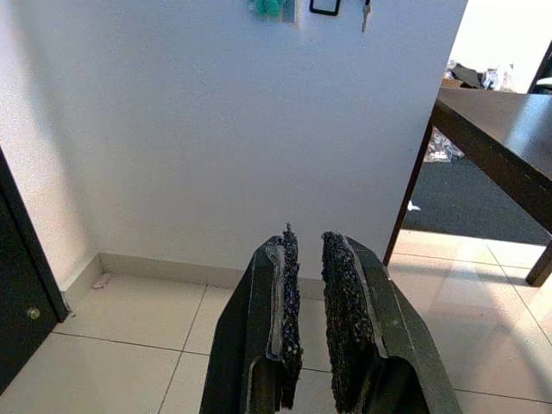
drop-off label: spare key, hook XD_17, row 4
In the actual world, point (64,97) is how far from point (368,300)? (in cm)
97.9
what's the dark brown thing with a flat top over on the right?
it looks like a wooden table.
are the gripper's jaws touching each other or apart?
they're apart, with a gap between them.
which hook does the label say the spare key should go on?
the label says it goes on hook XD_17.
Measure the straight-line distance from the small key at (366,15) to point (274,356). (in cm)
76.3
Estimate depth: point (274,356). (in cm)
6.5
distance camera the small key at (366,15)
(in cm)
68.8
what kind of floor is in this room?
it's a shiny, pale tiled floor.
